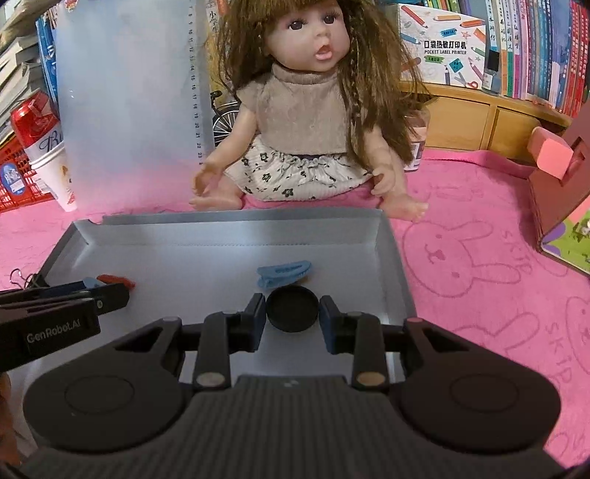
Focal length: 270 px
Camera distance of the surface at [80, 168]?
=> Roughly 27.2 cm.
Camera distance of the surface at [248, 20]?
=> Roughly 15.6 cm.
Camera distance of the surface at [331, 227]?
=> Roughly 20.2 cm.
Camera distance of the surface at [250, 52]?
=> Roughly 18.9 cm.
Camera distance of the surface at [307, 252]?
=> Roughly 20.7 cm.
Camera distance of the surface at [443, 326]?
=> Roughly 15.6 cm.
